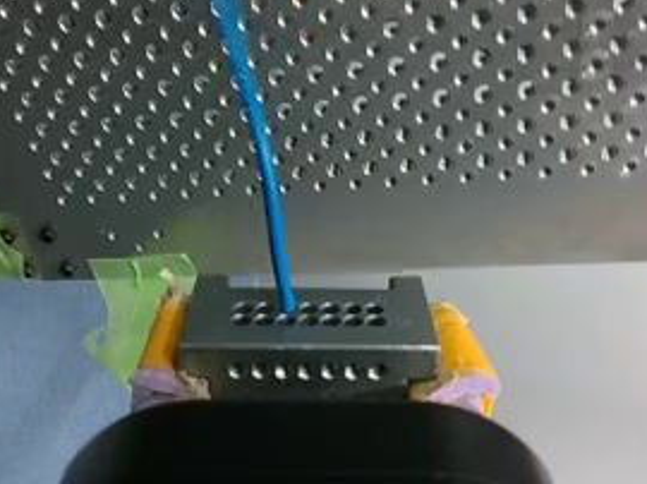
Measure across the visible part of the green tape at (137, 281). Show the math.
Actual size ≈ 7.8 cm
Edges: (89, 354), (154, 256)
Apparent size = sqrt((154 - 89)^2 + (354 - 256)^2) = 118 px
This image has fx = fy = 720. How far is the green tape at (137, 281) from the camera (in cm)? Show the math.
Distance from the camera = focal length * actual size / apparent size = 720 * 7.8 / 118 = 47.6 cm
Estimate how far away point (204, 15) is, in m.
0.348
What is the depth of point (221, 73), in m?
0.366
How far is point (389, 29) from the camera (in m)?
0.342
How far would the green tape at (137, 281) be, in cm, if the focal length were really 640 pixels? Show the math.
Distance from the camera = focal length * actual size / apparent size = 640 * 7.8 / 118 = 42.3 cm
